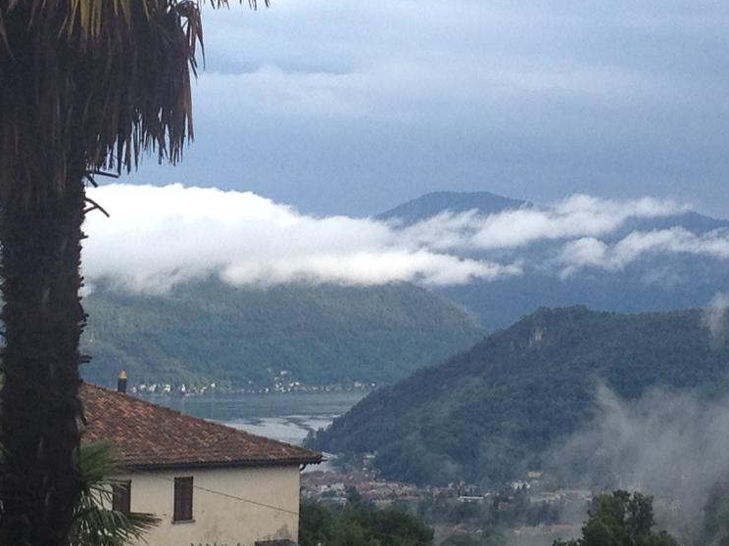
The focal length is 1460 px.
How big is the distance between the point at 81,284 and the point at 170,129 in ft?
3.60

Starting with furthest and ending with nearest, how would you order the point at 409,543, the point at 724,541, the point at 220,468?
1. the point at 724,541
2. the point at 409,543
3. the point at 220,468

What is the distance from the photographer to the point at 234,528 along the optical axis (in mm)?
38509

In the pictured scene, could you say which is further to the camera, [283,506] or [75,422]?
[283,506]

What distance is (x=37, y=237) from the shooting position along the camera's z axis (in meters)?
7.19

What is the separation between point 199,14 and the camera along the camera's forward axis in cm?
774

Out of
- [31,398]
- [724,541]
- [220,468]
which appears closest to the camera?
[31,398]

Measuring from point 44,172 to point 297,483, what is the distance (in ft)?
112

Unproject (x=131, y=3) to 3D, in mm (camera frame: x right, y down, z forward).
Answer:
(-1197, -1388, 7474)

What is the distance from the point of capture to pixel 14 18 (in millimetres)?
7223

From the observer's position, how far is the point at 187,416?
40.6 m

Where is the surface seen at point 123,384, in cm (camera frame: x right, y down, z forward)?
(-773, 357, 4697)

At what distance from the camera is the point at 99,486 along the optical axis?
25.6 ft

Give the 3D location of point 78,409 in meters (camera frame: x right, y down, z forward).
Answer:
(-1.44, 0.69, 7.35)

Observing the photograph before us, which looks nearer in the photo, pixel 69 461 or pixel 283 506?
pixel 69 461

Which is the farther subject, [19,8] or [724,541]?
[724,541]

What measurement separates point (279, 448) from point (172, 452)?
3.72 meters

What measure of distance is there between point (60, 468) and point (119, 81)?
198cm

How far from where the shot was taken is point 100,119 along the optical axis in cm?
750

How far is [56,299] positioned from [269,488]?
32958 mm

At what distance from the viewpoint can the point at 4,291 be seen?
7.18 meters

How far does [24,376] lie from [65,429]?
1.08ft

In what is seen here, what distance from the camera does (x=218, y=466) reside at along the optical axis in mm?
37906
